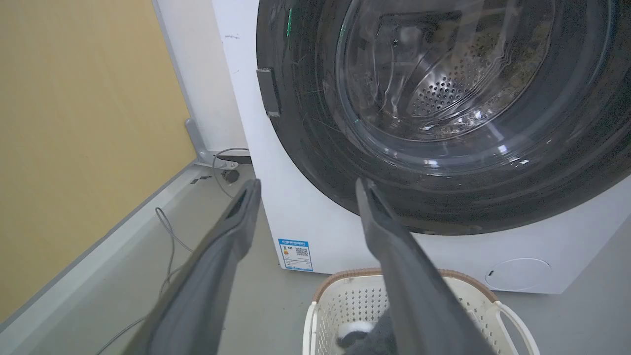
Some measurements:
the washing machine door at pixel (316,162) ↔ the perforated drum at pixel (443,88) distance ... 0.214 metres
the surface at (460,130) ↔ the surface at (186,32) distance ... 0.939 metres
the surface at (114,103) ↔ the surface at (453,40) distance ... 0.877 metres
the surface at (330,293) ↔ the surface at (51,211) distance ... 0.718 metres
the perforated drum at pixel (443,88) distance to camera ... 0.343 metres
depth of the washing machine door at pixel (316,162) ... 0.368 metres
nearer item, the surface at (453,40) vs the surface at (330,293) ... The surface at (453,40)
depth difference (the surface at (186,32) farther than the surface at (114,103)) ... 0.141 metres
